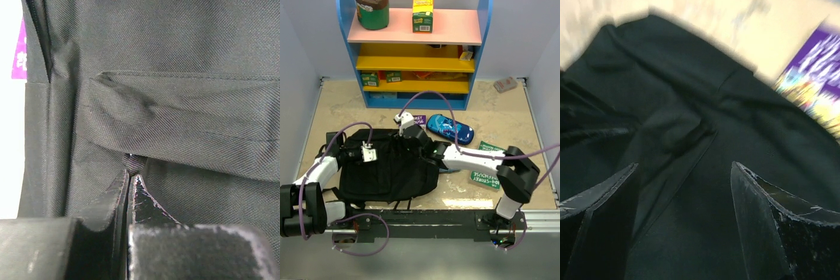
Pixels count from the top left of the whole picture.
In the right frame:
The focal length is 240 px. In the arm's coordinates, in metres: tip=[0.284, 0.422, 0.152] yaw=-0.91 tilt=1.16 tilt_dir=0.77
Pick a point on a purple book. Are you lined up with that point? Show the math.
Purple book: at (839, 105)
Going straight down, the gripper lands at: (709, 181)
Offset right in the picture ≈ 0.131 m
Offset up in the picture ≈ 0.071 m
Picture right, in the arm's axes = (cos(yaw), sin(yaw)) = (cos(-0.91), sin(-0.91)) = (0.614, -0.790)
Picture up, in the arm's axes = (-sin(yaw), cos(yaw)) = (0.790, 0.614)
Move = offset right * picture right + offset up * picture up = 0.131 * (0.614, -0.790) + 0.071 * (0.790, 0.614) = (0.137, -0.060) m
New position = tip + move = (0.284, 0.422) + (0.137, -0.060) = (0.421, 0.362) m
Distance to move = sqrt(0.137^2 + (-0.060)^2) = 0.150 m
Lined up (within 0.02 m)? 0.150 >= 0.02, so no
